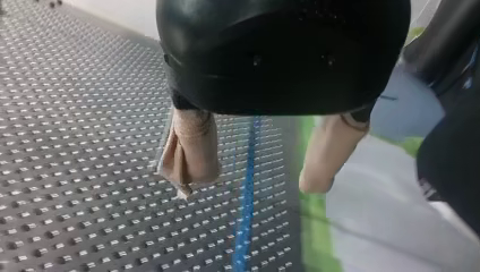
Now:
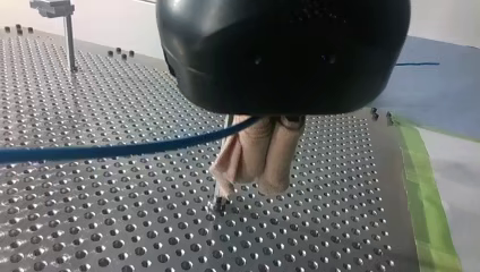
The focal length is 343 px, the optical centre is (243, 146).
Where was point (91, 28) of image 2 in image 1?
out of view
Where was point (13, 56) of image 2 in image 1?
out of view
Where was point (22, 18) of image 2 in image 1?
out of view
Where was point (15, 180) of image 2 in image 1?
out of view
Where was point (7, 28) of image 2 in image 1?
out of view
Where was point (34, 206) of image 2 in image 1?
out of view
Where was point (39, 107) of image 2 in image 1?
out of view
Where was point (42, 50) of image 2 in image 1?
out of view
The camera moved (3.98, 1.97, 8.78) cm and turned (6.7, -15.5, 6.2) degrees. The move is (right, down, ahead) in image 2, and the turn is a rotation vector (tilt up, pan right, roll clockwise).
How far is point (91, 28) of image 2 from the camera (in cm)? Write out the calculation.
In image 1: out of view, so can't triangulate
Depth by eye ≈ 114.2 cm
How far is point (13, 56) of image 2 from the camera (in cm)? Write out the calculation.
In image 1: out of view, so can't triangulate
Depth by eye ≈ 60.9 cm
